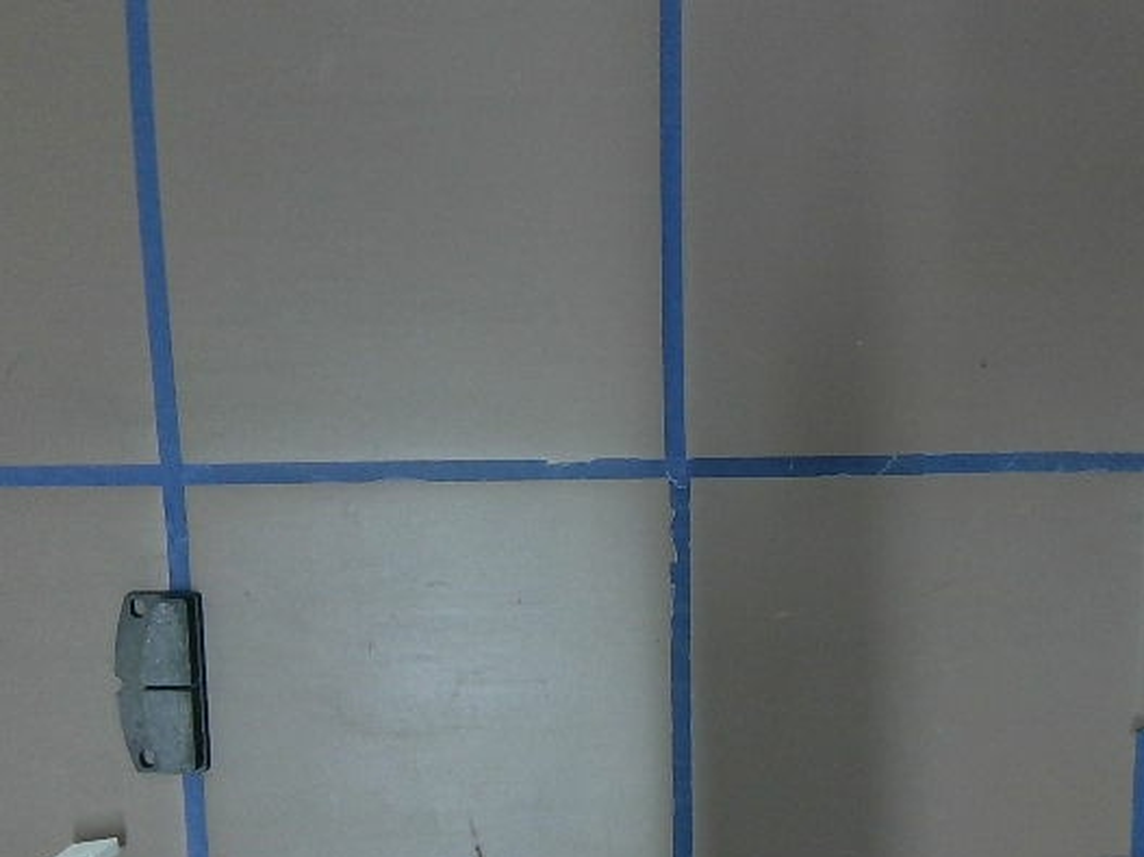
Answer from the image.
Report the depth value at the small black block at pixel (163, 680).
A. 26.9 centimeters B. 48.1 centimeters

B.

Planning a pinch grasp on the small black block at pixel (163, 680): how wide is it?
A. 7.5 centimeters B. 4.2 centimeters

B.

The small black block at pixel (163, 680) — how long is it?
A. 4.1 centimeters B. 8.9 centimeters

B.

